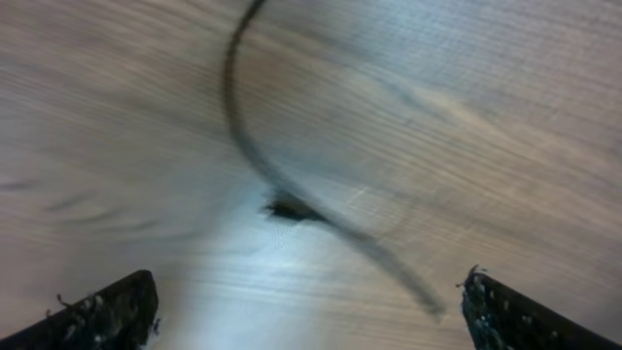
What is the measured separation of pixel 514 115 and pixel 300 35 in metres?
0.150

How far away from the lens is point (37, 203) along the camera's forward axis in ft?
0.791

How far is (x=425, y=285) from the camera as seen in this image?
0.885 feet

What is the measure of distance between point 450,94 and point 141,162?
0.716 feet

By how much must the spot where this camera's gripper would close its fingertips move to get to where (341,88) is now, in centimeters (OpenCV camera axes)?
(2.0, -9.0, 10.9)

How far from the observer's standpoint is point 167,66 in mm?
199

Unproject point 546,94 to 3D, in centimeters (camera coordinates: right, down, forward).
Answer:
(15.3, -5.3, 20.4)

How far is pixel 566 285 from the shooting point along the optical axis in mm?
269

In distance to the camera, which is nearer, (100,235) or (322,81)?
(322,81)

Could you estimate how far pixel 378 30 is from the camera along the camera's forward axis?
18.9cm

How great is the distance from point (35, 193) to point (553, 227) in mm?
400

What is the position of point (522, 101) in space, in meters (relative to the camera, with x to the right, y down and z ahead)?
(0.138, -0.049, 0.206)

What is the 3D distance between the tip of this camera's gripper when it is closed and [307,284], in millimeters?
185

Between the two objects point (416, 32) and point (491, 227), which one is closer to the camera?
point (416, 32)

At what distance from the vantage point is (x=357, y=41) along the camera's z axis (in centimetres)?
19.2

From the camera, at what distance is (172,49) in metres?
0.195

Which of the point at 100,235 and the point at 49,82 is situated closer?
the point at 49,82

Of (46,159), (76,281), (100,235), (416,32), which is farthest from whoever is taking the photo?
(76,281)

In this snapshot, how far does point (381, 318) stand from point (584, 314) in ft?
0.600

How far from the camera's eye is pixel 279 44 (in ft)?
0.635

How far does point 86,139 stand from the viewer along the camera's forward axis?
21.9cm

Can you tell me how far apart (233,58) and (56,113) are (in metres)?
0.129

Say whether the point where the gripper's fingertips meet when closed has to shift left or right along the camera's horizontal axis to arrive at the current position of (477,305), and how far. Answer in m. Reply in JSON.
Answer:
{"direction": "right", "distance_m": 0.046}

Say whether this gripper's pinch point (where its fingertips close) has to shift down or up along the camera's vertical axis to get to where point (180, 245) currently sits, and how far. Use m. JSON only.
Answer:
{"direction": "down", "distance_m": 0.023}

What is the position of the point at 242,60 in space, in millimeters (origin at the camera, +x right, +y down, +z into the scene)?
(-44, -72, 197)

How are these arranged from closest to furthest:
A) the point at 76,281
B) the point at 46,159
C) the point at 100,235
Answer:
the point at 46,159 → the point at 100,235 → the point at 76,281
